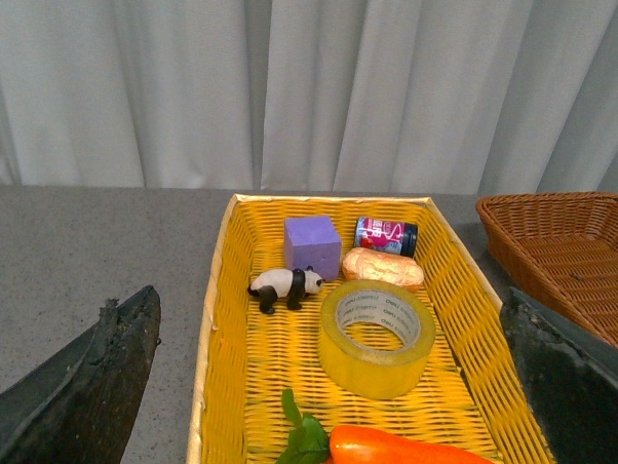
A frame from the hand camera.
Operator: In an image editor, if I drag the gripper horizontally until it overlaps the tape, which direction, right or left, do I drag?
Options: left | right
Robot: right
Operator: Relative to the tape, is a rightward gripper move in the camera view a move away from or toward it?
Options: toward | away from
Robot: toward
